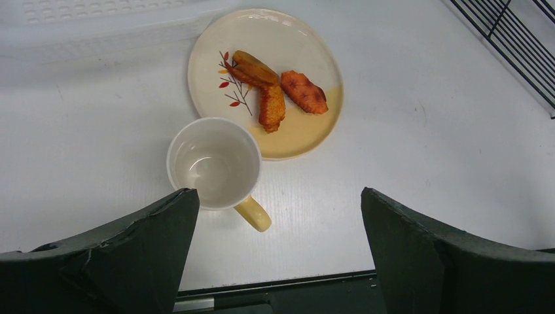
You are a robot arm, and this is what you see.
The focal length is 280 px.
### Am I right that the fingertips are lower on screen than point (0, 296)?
no

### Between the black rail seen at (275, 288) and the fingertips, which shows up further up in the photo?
the fingertips

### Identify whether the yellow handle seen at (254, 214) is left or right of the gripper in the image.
left

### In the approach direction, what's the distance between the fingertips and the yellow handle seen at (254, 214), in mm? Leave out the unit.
45

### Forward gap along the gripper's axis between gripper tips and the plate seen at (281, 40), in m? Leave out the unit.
0.300

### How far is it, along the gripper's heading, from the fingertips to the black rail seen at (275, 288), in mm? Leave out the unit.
23

